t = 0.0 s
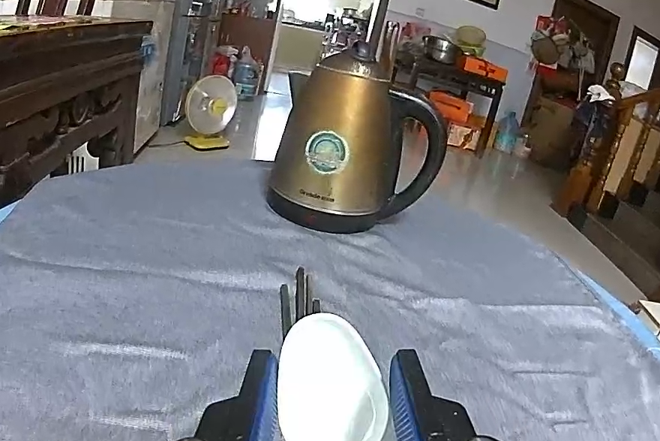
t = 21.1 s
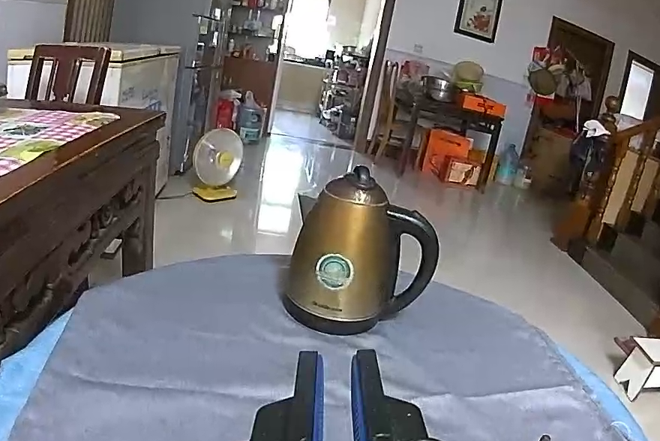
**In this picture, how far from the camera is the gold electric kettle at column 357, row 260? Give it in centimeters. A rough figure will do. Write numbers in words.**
sixty-four centimetres

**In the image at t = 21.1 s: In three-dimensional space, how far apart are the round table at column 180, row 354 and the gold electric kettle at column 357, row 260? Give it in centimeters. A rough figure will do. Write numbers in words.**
twenty-seven centimetres

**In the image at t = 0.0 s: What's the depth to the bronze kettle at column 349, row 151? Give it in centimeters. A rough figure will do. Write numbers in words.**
fifty-four centimetres

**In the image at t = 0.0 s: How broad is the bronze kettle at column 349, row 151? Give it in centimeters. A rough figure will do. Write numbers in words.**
twenty-one centimetres

